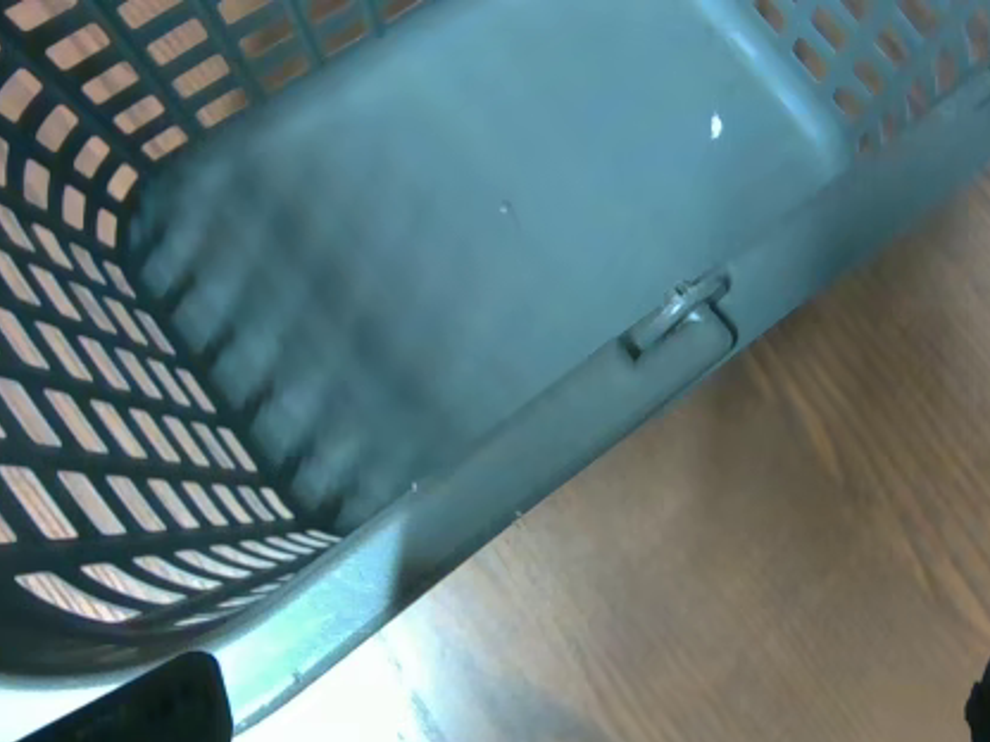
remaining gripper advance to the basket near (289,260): 35.7 centimetres
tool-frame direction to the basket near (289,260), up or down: down
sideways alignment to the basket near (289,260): 17.2 centimetres left
